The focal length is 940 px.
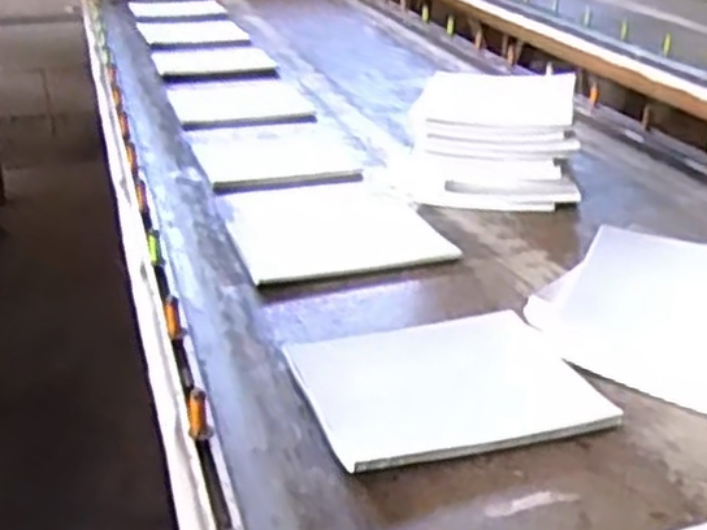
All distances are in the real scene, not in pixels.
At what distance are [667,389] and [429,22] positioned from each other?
1.985 m

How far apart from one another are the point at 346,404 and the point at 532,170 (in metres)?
0.588

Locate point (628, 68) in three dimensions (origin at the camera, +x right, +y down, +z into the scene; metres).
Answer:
(0.661, -0.474, 2.256)

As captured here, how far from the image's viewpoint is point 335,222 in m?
1.377

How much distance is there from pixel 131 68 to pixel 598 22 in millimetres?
1258

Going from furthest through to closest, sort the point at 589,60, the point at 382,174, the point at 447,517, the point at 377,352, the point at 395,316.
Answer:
1. the point at 589,60
2. the point at 382,174
3. the point at 395,316
4. the point at 377,352
5. the point at 447,517

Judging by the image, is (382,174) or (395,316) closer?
(395,316)

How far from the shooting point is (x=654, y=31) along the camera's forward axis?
2.483 meters

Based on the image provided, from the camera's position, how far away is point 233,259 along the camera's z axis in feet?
4.101

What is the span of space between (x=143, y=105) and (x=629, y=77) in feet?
3.759

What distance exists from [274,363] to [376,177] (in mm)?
631

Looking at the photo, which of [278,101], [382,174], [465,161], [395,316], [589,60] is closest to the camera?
[395,316]

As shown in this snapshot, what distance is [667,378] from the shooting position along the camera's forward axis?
92.8 centimetres

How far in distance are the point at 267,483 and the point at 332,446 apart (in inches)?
3.05

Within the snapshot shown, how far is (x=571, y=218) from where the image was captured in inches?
54.09

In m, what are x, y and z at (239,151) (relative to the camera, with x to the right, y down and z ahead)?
(-0.208, -0.208, 1.724)

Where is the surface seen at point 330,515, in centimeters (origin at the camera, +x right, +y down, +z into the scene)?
(-1.9, 20.6, 77.5)

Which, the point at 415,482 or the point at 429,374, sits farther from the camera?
the point at 429,374

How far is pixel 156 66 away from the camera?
7.594 ft

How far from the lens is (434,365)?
0.953 m

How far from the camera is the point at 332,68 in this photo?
2.305m

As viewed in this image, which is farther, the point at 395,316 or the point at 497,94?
the point at 497,94

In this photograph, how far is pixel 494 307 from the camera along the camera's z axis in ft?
3.581
